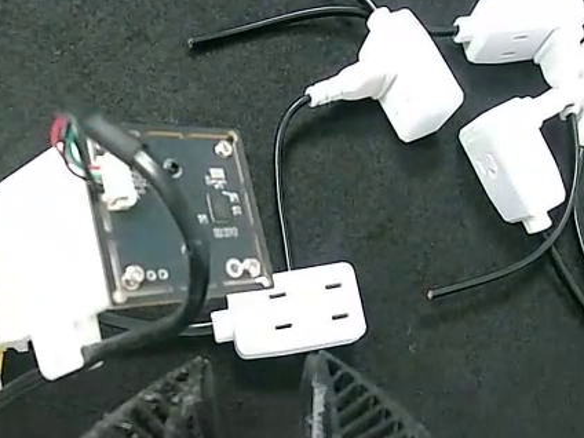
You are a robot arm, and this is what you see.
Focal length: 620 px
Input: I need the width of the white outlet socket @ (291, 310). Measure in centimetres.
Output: About 3.1 cm.
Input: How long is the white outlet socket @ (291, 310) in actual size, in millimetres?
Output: About 57 mm.
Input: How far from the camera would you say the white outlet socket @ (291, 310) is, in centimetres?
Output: About 23.6 cm.
